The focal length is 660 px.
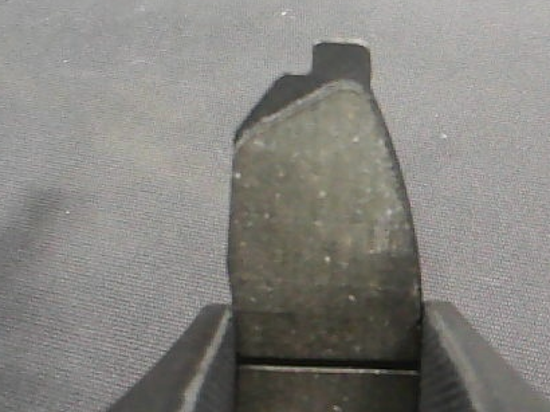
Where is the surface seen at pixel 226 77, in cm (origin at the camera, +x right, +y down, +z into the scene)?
(-3.5, -9.3, 48.2)

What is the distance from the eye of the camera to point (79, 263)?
398 millimetres

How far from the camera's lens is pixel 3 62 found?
0.536 metres

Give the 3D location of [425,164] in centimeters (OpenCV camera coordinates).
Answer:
(9.2, -2.6, 40.2)

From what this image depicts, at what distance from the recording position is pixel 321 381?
11.9 cm

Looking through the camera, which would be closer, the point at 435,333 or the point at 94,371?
the point at 435,333

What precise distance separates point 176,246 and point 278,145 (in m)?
0.286

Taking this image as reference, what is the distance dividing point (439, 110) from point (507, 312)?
15.0 centimetres

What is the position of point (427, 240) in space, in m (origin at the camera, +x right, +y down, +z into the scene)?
(0.085, 0.020, 0.368)

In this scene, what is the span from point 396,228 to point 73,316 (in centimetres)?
29.8

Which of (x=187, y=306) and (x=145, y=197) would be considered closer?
(x=187, y=306)

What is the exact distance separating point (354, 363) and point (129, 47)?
449 millimetres

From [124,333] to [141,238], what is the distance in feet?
0.202

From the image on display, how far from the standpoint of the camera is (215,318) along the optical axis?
11.5 cm

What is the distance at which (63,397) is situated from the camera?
0.348 meters

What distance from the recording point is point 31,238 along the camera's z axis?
41.7 cm

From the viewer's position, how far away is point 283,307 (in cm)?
11.8

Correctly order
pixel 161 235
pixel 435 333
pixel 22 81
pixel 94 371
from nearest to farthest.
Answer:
pixel 435 333, pixel 94 371, pixel 161 235, pixel 22 81

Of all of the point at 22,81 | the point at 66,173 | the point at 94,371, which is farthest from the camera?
the point at 22,81

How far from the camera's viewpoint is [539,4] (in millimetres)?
479

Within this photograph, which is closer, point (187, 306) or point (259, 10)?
point (187, 306)

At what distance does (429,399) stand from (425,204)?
0.283 meters

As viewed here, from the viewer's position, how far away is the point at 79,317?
0.376 metres
